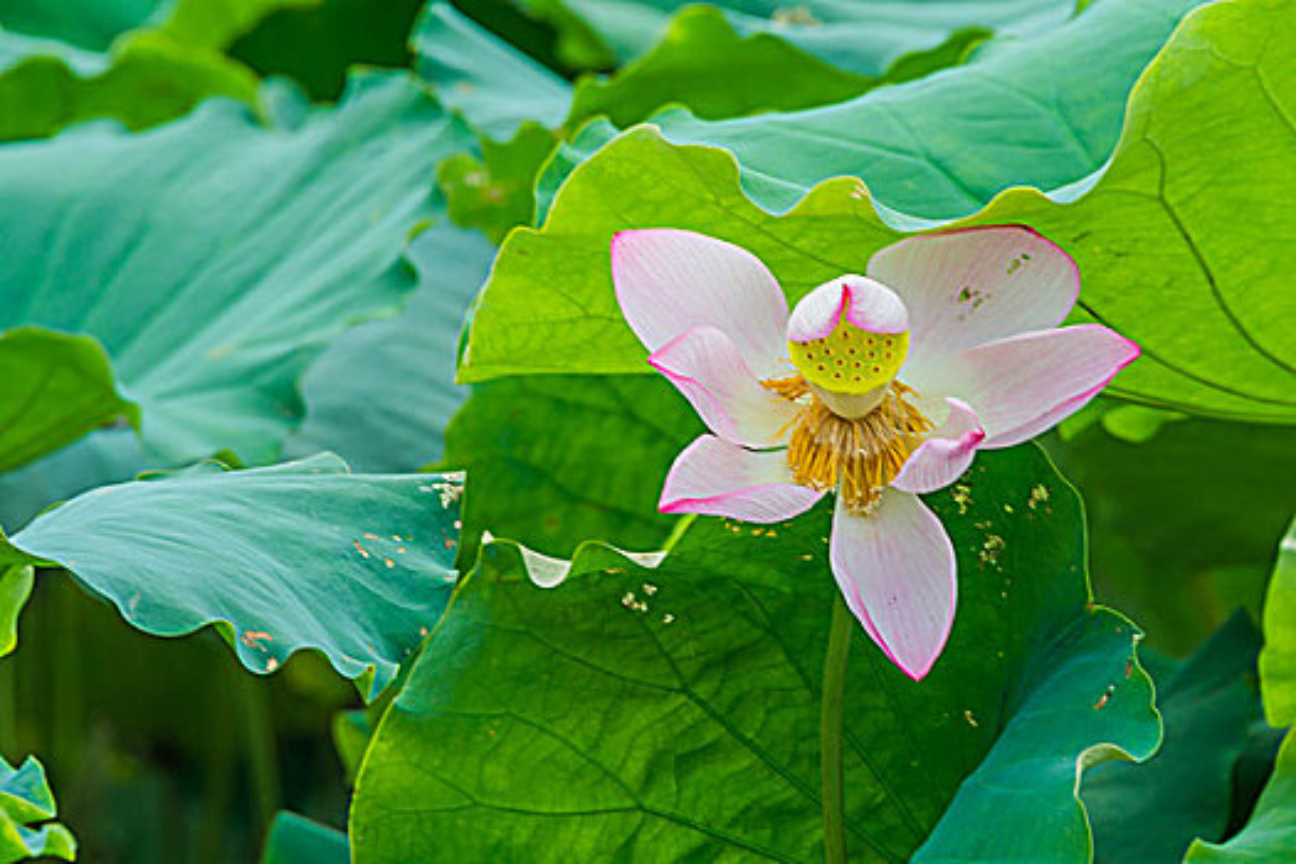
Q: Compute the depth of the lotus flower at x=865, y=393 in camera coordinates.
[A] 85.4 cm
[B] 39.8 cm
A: A
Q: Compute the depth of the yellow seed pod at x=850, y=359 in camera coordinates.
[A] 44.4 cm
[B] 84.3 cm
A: B
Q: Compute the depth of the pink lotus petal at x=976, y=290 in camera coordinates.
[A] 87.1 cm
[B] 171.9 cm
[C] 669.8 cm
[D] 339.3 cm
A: A
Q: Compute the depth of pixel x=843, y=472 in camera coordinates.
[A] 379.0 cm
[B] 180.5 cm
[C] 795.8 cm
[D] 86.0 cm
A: D
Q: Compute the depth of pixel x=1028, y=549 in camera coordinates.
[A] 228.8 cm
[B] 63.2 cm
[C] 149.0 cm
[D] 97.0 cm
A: D
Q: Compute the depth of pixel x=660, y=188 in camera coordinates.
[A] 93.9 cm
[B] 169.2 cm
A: A
